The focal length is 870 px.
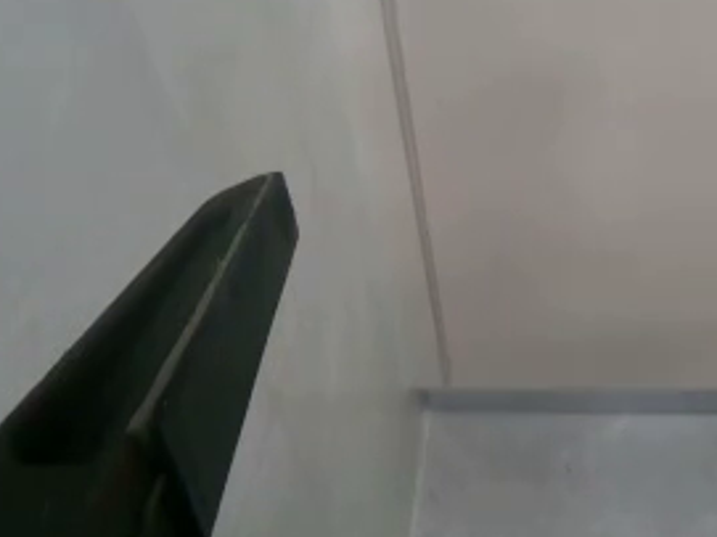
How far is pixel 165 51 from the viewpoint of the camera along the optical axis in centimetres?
29.5

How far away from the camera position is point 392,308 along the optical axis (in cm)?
69.0

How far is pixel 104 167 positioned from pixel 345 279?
11.48 inches

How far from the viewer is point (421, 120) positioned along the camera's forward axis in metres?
0.557

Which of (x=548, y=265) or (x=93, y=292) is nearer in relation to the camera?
(x=93, y=292)

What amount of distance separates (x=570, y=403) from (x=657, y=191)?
33.7cm

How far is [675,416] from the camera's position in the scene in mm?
822

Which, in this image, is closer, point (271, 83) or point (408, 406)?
point (271, 83)

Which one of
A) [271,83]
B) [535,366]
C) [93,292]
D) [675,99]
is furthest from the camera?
[535,366]

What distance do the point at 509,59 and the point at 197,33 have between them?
0.808 feet

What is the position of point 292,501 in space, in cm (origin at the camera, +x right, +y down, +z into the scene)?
(-3.1, 11.8, 46.0)

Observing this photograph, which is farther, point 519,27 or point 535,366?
point 535,366

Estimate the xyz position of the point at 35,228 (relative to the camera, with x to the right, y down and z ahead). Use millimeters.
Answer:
(-78, -10, 236)

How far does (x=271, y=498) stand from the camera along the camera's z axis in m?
0.428

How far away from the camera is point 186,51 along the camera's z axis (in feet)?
1.015

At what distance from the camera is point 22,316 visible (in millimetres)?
233

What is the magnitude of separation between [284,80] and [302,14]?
0.137 ft

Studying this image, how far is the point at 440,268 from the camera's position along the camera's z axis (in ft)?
2.144

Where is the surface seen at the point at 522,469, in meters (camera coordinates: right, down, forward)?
(0.160, 0.195, 0.829)

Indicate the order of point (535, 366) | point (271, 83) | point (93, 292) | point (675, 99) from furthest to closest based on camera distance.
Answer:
point (535, 366)
point (675, 99)
point (271, 83)
point (93, 292)

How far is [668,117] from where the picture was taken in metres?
0.519

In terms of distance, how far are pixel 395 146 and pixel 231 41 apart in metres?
0.241

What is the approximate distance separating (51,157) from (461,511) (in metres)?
0.651
